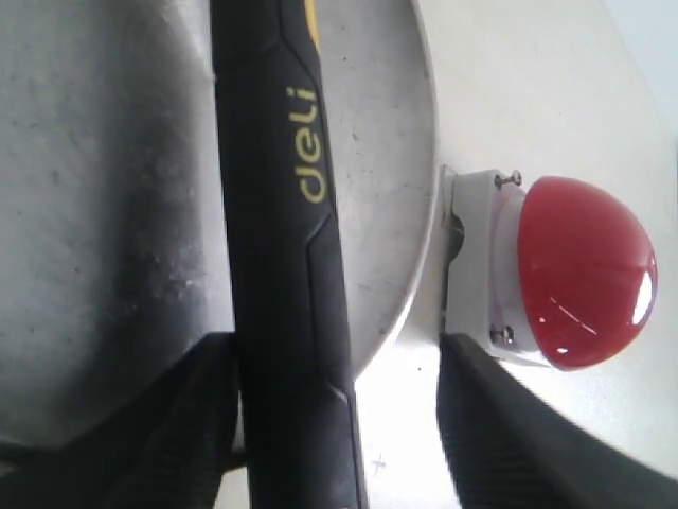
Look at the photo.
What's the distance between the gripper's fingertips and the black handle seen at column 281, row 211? about 4.1 centimetres
